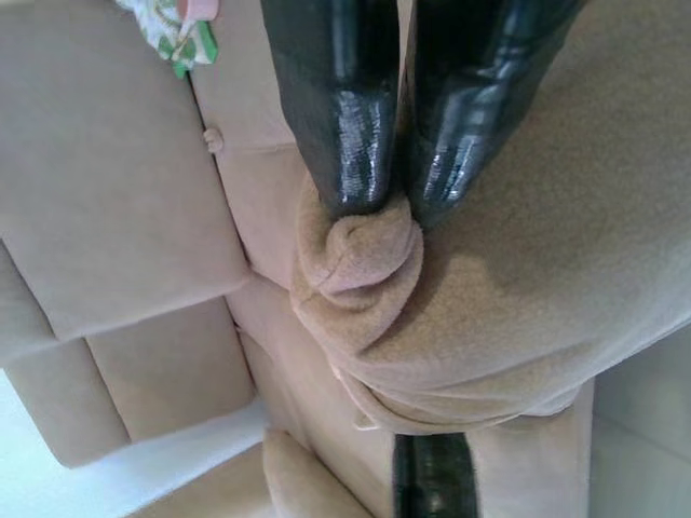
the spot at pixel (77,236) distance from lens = 0.824 meters
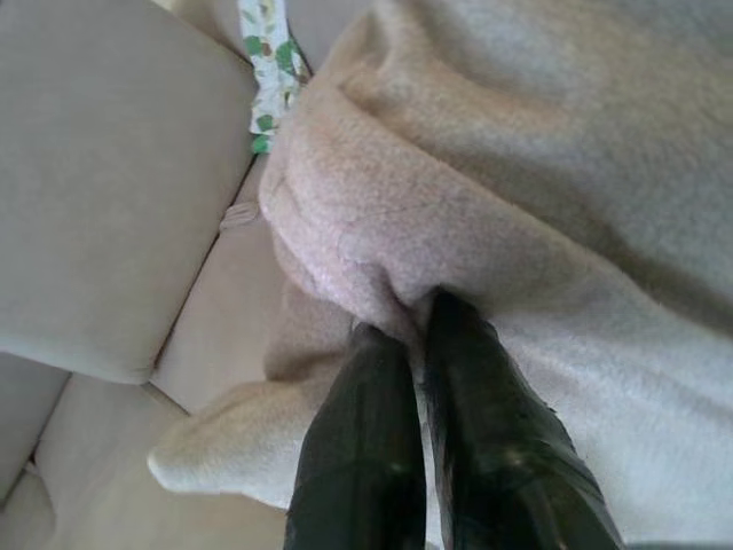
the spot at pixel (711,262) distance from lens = 0.078 meters
